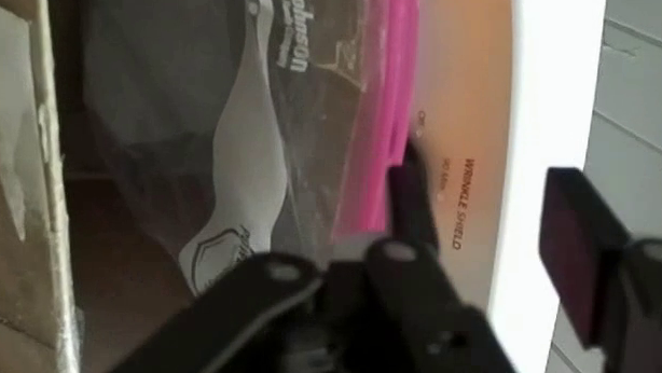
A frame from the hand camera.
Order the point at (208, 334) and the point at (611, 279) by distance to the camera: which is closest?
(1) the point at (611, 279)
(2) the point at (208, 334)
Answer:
2
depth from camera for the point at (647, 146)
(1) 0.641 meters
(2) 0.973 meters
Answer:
1
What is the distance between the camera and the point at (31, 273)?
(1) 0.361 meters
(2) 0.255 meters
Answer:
2
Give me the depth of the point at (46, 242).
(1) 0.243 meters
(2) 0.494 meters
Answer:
1
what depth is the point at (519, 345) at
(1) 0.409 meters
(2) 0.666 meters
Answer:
1
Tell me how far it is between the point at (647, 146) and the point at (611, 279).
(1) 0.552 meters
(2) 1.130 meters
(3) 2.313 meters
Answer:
1
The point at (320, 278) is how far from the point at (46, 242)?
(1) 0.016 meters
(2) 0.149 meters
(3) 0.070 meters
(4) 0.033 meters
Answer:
2
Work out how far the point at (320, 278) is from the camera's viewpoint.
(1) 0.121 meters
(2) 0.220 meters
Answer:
1
